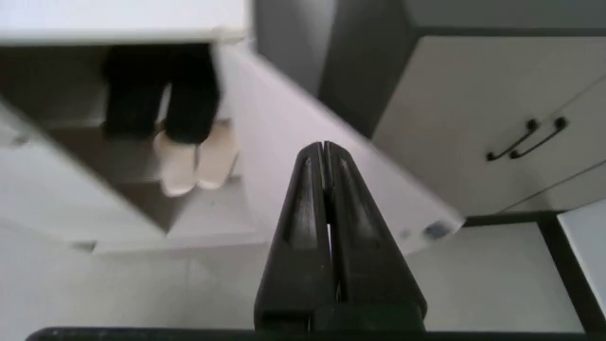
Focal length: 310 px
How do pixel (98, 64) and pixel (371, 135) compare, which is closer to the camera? pixel (371, 135)
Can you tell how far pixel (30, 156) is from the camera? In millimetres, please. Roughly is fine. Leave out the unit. 480
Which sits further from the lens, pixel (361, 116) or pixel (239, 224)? pixel (239, 224)
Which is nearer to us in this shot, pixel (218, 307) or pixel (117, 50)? pixel (117, 50)
